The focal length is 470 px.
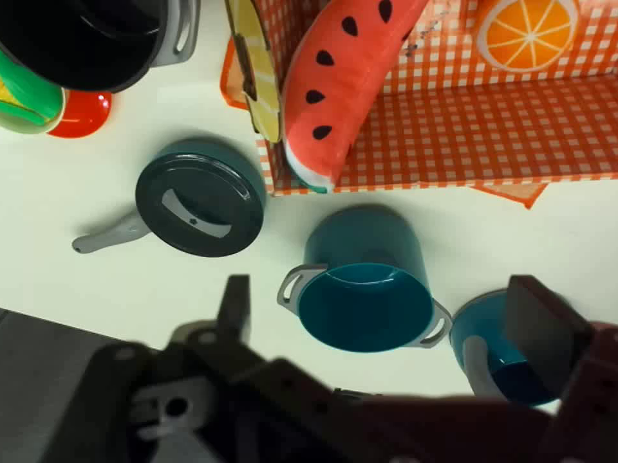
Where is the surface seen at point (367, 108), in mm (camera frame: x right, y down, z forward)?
(35, -74, 287)

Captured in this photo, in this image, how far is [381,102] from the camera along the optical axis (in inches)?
13.65

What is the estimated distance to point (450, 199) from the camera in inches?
16.45

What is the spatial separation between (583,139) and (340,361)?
0.388 metres

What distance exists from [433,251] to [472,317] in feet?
0.298

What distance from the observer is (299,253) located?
0.471 meters

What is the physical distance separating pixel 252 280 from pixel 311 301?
8.5 centimetres

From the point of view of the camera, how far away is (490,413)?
9.4cm

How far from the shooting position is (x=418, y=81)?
13.57 inches

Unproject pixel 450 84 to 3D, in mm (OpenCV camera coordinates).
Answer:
(101, -105, 345)

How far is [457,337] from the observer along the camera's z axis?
507 mm

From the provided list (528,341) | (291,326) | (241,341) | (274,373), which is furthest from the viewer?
(291,326)

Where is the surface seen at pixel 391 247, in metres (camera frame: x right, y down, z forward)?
(0.067, 0.013, 0.390)

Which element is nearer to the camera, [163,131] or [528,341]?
[528,341]

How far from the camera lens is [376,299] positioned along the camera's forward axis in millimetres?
467

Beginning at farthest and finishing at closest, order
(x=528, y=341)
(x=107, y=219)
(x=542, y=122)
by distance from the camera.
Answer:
(x=107, y=219), (x=542, y=122), (x=528, y=341)

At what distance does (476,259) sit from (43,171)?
41.6cm

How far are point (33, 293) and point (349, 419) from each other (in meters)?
0.573

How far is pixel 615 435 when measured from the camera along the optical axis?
0.261ft

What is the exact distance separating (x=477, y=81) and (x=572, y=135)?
0.077m

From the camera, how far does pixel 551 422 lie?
0.082 m

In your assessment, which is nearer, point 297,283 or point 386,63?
point 386,63

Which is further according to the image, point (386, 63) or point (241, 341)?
point (386, 63)
